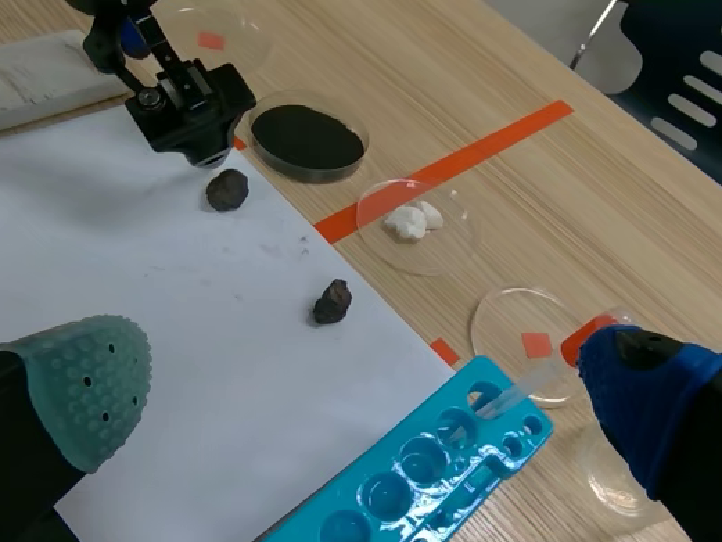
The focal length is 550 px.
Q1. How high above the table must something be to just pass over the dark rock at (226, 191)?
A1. Its top is 1.9 cm up.

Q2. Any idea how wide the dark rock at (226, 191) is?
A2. It measures about 2.6 cm.

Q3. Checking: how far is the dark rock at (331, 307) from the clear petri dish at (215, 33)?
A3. ~29.0 cm

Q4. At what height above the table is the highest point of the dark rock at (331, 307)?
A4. Its top is 2.0 cm up.

